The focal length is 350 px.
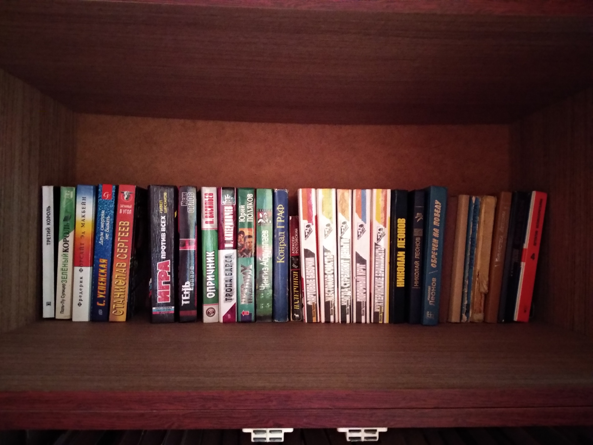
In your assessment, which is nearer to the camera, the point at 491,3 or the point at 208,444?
the point at 491,3

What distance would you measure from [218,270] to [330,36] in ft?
1.64

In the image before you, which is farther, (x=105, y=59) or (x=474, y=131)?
(x=474, y=131)

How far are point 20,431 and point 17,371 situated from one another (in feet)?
0.97

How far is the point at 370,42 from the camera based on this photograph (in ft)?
1.92

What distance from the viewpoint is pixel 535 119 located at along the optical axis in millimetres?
875

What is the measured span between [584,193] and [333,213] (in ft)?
1.68

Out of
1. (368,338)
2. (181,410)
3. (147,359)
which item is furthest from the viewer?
(368,338)

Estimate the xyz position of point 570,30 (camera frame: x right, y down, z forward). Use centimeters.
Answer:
(42, -30, 55)

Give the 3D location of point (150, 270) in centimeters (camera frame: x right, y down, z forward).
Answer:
(-31, 10, 76)

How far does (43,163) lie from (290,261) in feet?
1.94

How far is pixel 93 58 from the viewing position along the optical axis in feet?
2.12

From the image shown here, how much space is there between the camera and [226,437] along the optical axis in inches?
25.4

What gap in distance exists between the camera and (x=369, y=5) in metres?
0.51

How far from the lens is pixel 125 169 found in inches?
37.3

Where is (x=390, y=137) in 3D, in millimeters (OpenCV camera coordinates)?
(260, -236, 983)

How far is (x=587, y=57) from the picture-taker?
615 mm

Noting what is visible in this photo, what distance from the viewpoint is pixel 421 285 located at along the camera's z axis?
0.76 m

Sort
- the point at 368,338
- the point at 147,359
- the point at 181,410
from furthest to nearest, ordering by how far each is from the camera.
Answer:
1. the point at 368,338
2. the point at 147,359
3. the point at 181,410

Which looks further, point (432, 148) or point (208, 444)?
point (432, 148)

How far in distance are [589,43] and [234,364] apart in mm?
771

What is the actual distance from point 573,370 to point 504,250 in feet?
0.96

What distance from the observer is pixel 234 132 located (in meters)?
0.96
